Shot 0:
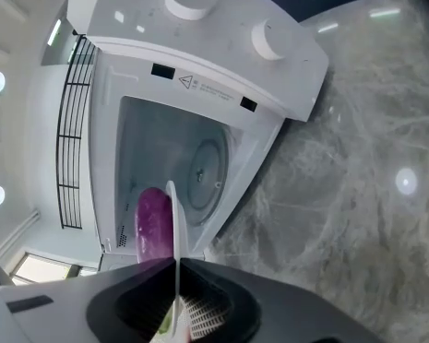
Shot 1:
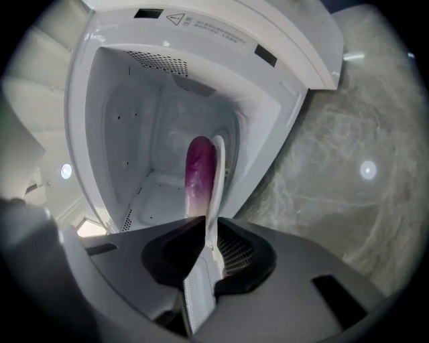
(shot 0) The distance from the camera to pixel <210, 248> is 12 inches.
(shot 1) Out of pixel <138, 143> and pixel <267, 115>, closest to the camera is pixel <267, 115>.
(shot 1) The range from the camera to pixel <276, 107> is 3 inches.
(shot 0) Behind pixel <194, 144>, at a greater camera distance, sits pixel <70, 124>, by 79 inches.
